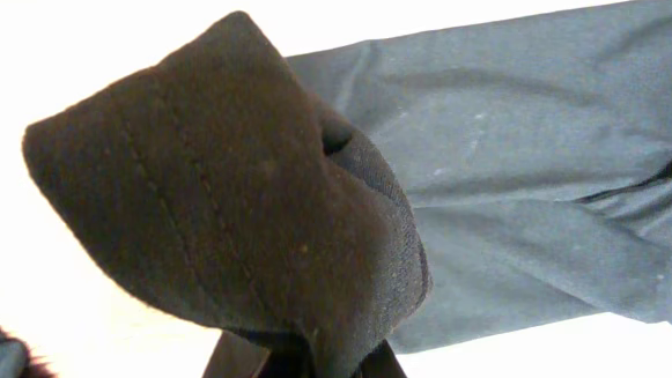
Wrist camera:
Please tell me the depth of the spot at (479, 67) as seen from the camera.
21.9 centimeters
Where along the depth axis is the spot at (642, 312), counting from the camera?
26.6 centimeters
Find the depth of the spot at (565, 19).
21.6 centimeters
